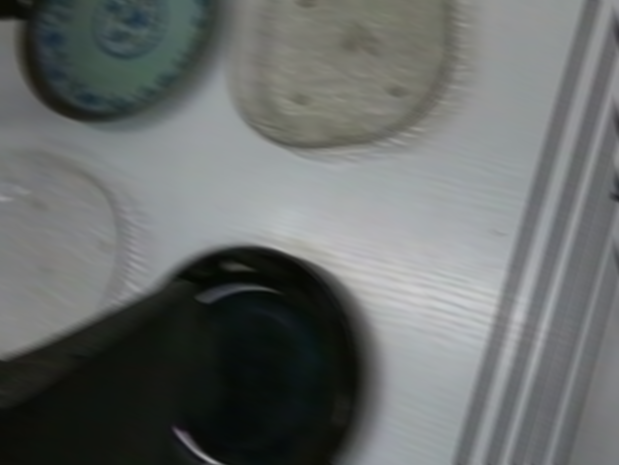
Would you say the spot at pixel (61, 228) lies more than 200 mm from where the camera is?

yep

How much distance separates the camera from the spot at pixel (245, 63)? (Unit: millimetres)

~483 mm

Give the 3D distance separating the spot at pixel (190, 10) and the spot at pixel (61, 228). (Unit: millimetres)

~167 mm

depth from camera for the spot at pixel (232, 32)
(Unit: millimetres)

~492 mm

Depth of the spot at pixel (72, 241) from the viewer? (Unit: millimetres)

~513 mm

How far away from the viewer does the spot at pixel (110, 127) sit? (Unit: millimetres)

~519 mm

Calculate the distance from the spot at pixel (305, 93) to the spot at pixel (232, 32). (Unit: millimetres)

~71 mm

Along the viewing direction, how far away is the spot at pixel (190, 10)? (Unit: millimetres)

~504 mm

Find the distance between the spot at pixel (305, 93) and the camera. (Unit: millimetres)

~462 mm

